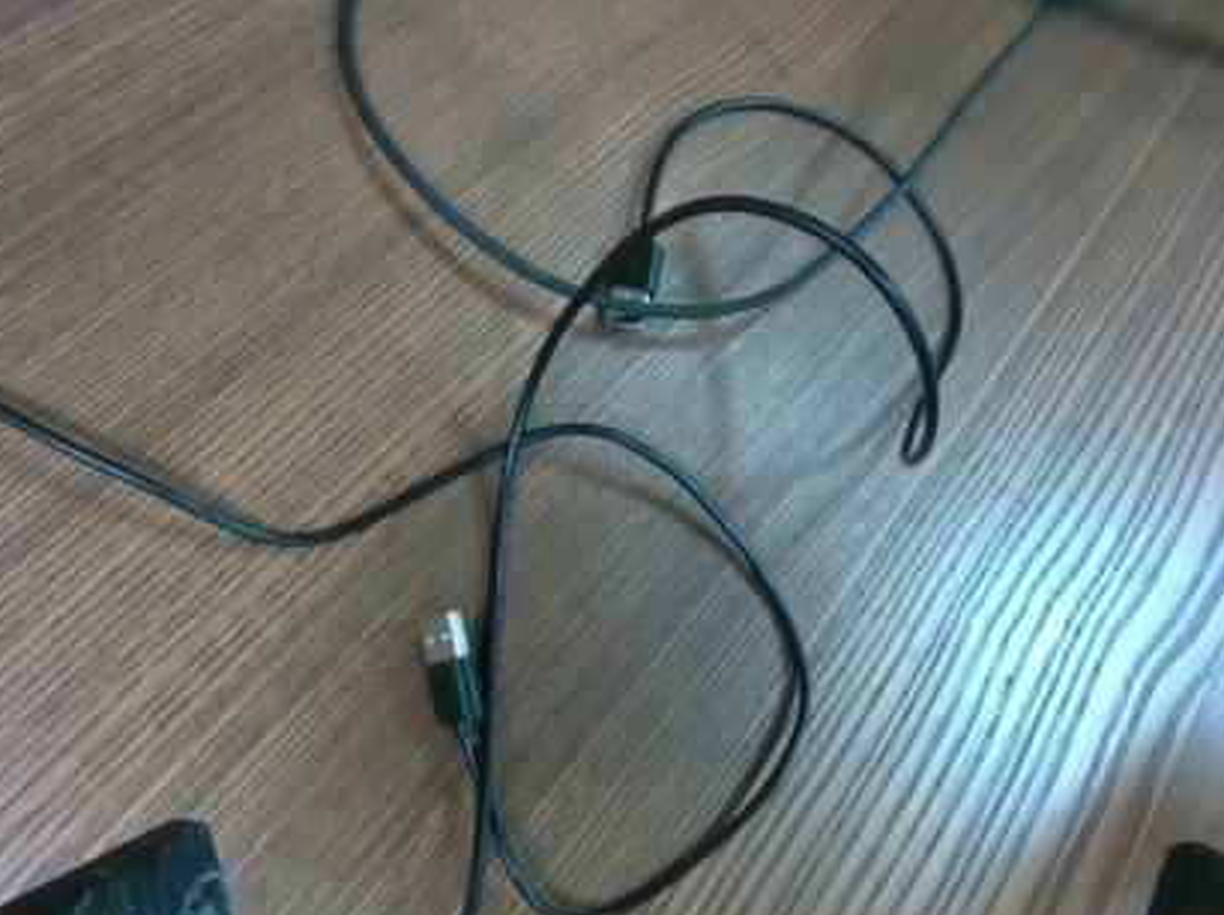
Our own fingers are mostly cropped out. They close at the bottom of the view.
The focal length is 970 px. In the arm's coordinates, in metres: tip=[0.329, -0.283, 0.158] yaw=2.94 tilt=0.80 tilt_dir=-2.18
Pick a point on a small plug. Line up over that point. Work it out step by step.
Small plug: pixel (641, 267)
Where the gripper would land: (435, 829)
Offset right in the picture ≈ 0.050 m
Offset up in the picture ≈ 0.171 m
Picture right, in the arm's axes = (cos(yaw), sin(yaw)) = (cos(2.94), sin(2.94)) = (-0.980, 0.200)
Picture up, in the arm's axes = (-sin(yaw), cos(yaw)) = (-0.200, -0.980)
Move = offset right × picture right + offset up × picture up = 0.050 × (-0.980, 0.200) + 0.171 × (-0.200, -0.980) = (-0.083, -0.158) m
Target = tip + move = (0.329, -0.283) + (-0.083, -0.158) = (0.246, -0.441) m
Distance to move = √((-0.083)² + (-0.158)²) = 0.178 m
Already lined up (within 0.02 m)? 0.178 ≥ 0.02, so no
